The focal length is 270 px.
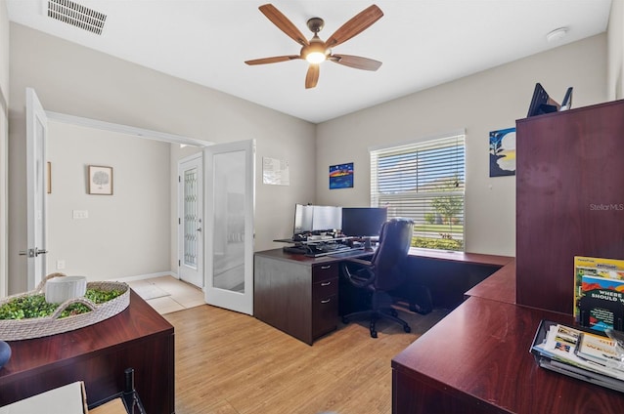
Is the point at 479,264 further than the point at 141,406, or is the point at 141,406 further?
the point at 479,264

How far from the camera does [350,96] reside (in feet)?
11.7

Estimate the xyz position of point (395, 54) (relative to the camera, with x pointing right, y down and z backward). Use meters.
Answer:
(0.80, -1.46, -2.60)

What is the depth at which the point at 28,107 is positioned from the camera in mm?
1868

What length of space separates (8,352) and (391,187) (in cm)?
359

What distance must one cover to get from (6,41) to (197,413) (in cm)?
304

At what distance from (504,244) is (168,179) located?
5.38m

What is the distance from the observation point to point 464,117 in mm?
3064

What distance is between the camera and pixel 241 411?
1.70 metres

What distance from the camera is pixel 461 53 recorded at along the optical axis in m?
2.59

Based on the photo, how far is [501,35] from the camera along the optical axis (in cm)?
233

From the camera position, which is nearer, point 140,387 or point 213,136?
point 140,387

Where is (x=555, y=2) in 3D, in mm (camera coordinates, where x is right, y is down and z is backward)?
(1756, -1480, -1972)

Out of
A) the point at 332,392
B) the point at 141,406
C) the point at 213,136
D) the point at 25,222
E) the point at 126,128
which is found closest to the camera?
the point at 141,406

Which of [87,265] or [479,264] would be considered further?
[87,265]

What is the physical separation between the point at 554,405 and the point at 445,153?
9.85 ft

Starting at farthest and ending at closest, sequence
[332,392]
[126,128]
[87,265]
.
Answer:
[87,265] > [126,128] > [332,392]

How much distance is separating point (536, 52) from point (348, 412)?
345 cm

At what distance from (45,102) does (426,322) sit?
13.8 ft

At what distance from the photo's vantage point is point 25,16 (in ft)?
7.01

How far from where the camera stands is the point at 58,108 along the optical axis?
2.40m

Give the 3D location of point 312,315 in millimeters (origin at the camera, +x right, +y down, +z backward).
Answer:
(4, 1009, -2525)

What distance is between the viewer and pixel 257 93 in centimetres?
350
